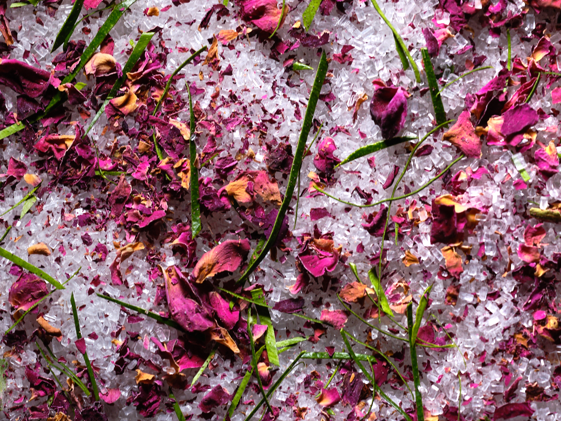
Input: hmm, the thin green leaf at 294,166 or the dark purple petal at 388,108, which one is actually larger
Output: The thin green leaf
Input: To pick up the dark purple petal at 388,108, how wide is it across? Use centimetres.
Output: 0.9 cm
